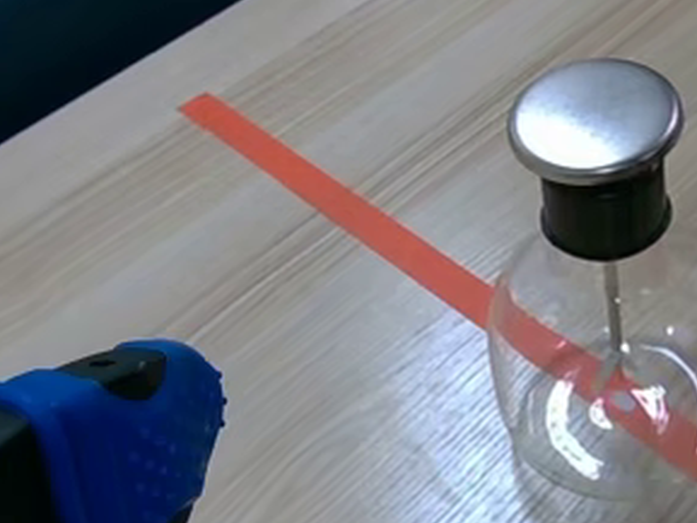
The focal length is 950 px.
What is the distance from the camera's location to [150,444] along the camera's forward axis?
4.09 inches

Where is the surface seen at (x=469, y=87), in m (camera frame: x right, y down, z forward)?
(0.068, -0.097, 0.534)

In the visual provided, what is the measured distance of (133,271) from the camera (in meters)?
0.50

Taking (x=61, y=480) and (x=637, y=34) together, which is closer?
(x=61, y=480)

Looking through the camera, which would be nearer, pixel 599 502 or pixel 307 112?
pixel 599 502

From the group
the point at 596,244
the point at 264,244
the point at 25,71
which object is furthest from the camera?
the point at 25,71

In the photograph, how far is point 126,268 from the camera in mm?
501

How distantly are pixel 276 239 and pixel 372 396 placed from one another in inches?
4.51

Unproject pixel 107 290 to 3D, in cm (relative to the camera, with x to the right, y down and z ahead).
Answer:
(-11.6, 1.5, 49.4)

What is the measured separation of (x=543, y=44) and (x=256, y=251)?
20.6cm

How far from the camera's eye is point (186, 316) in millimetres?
467

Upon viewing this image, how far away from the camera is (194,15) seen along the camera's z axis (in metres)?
0.66

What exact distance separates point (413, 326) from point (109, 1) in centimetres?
34.1

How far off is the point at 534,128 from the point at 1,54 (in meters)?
0.45

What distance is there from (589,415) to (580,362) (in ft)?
0.08

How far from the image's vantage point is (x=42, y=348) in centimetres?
47.9

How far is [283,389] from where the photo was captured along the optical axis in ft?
1.39

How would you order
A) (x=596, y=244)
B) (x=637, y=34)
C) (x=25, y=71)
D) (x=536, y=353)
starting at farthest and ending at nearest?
1. (x=25, y=71)
2. (x=637, y=34)
3. (x=536, y=353)
4. (x=596, y=244)

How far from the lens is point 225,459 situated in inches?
15.96

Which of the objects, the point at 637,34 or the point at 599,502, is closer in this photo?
the point at 599,502

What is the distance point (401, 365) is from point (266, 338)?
68 mm

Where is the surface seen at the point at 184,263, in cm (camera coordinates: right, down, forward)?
(-7.9, 0.2, 49.2)

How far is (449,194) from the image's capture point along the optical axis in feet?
1.57
